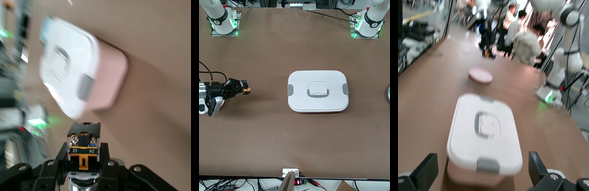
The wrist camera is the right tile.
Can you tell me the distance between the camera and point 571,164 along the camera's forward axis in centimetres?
75.9

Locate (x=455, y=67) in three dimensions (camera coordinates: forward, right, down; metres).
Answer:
(1.156, -0.287, -0.207)

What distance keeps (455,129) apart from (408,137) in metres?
0.22

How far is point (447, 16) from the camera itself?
1492 millimetres

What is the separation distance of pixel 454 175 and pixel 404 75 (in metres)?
0.65

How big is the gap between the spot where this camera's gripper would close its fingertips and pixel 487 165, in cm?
28.6

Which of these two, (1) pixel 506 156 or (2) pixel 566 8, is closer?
(1) pixel 506 156

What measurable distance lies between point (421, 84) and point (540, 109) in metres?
0.80

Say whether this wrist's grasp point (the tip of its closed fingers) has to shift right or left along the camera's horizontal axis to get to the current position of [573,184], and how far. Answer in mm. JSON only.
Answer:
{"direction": "right", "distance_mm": 63}

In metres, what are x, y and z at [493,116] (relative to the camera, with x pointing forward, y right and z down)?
(0.598, 0.001, 0.081)

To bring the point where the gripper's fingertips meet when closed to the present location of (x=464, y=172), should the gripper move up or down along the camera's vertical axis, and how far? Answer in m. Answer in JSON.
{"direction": "down", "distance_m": 0.154}

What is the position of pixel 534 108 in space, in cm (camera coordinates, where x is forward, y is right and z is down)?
(108.3, 29.0, 9.4)

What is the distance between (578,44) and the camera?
3.172ft

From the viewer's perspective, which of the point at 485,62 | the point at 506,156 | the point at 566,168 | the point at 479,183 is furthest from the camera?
the point at 485,62

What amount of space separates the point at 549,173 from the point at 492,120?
46.8 centimetres

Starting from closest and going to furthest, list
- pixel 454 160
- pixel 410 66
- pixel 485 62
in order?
pixel 454 160, pixel 410 66, pixel 485 62

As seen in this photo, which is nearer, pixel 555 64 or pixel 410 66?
pixel 410 66

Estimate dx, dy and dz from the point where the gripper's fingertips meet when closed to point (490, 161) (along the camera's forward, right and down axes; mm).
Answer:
(268, 0, 123)

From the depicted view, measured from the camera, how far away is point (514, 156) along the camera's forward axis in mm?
479

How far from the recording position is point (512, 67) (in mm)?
1638

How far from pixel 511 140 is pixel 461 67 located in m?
0.82

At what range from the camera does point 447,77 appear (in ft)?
3.31

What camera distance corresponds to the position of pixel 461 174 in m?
0.44

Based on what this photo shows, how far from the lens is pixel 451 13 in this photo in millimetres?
1485

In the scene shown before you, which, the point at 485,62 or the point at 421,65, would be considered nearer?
the point at 421,65

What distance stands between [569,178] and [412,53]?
3.865ft

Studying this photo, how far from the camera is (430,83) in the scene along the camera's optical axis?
2.917 feet
